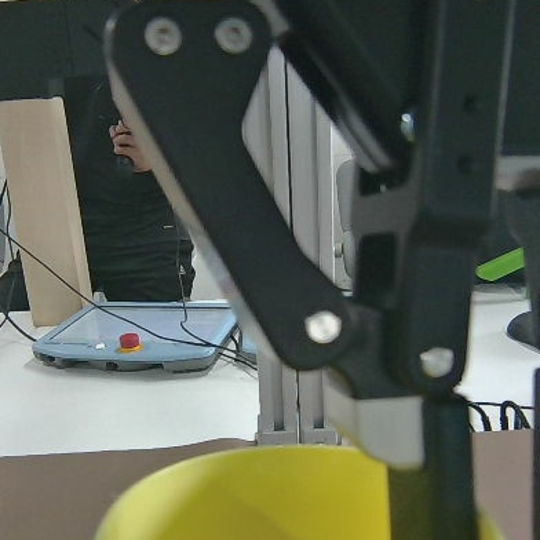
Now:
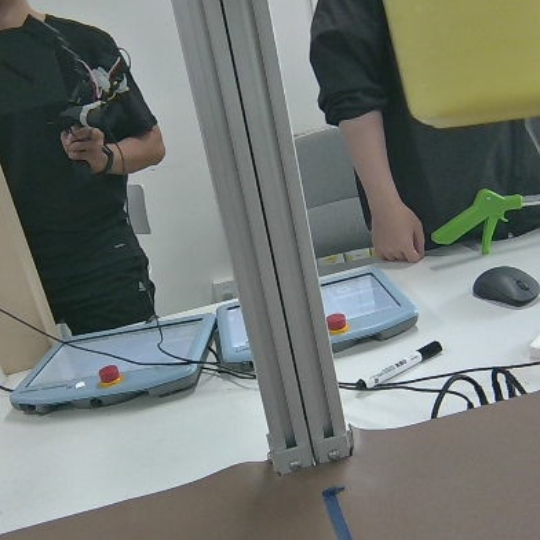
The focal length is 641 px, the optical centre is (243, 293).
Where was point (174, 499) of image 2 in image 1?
[156, 457]
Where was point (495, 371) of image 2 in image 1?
[505, 406]
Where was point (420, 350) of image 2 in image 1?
hidden
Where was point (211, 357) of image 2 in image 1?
[232, 345]
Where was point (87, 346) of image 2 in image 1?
[116, 313]
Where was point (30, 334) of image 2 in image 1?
[65, 291]
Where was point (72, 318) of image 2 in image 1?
[110, 288]
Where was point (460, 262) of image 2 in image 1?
[502, 301]
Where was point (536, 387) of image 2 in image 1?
out of view
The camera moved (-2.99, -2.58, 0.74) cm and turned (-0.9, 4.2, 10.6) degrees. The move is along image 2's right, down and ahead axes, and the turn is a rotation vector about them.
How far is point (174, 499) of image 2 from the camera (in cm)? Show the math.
Match in image 1: (156, 457)
Lens distortion: small
Without the rotation = (156, 457) rotated by (0.9, -4.2, -10.6) degrees = (139, 466)
Parallax in x = 139 − 174 = -35 px
Pixels from centre = 139 − 243 = -104 px
Depth = (focal length × move right − pixels from centre × move ahead) ÷ parallax = (641 × (-2.99) − (-104) × 0.74) ÷ (-35) = (-1916.59 − (-76.96)) ÷ (-35) = -1839.63 ÷ (-35) = 52.6 cm
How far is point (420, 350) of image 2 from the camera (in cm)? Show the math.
Match in image 1: hidden, so can't triangulate
Depth ≈ 86.4 cm
